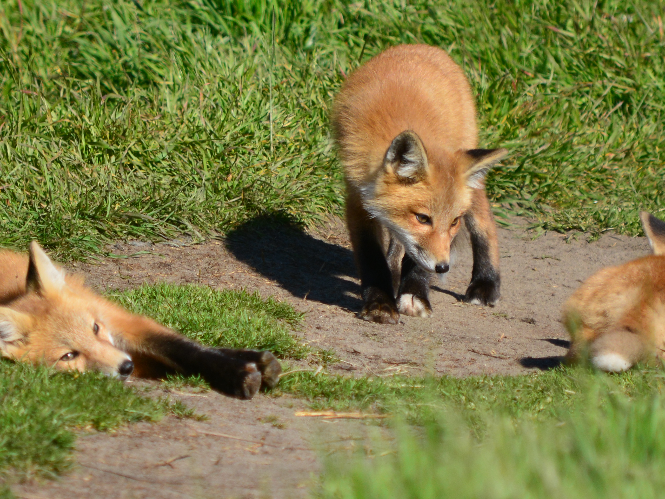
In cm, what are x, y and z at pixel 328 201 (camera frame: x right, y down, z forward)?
(-3, -30, 1533)

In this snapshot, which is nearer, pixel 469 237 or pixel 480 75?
pixel 469 237

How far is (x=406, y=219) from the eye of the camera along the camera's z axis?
490 inches

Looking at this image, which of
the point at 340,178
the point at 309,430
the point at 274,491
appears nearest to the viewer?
the point at 274,491

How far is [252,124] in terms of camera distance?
49.8ft

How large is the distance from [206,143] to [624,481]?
9.77 metres

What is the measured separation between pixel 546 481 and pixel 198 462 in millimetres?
3118

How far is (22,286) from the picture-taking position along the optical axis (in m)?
9.97

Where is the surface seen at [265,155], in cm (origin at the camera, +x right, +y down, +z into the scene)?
(-41, -58, 1502)

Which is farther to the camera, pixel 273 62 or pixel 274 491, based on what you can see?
pixel 273 62

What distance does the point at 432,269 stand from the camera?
40.8 feet

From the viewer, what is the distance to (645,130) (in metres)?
17.1

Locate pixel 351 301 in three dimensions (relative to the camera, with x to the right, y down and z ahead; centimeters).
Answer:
(10, 27, 1298)

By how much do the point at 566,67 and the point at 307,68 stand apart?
2.21m

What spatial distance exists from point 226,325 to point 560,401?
6.96 ft

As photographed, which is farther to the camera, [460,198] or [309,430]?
[460,198]

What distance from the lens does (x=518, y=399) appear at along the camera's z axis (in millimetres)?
9232

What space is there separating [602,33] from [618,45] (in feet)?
0.51

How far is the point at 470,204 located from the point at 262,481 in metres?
6.15

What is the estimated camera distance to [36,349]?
30.6 ft

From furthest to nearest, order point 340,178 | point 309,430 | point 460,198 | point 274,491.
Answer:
point 340,178, point 460,198, point 309,430, point 274,491

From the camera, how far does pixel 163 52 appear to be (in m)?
16.7

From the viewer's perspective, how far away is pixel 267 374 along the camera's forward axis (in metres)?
9.54
